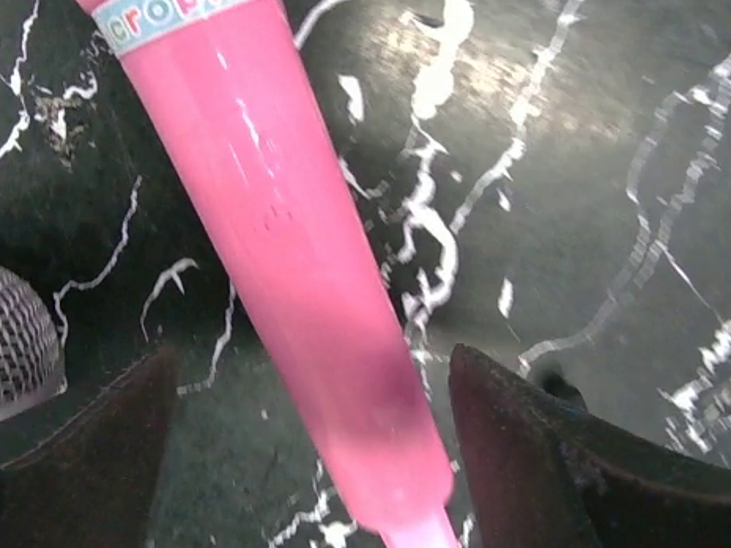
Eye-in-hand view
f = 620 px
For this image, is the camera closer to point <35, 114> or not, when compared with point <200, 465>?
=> yes
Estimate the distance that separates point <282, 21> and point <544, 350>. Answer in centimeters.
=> 11.6 centimetres
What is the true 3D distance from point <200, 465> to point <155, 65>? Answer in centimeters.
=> 12.2 centimetres
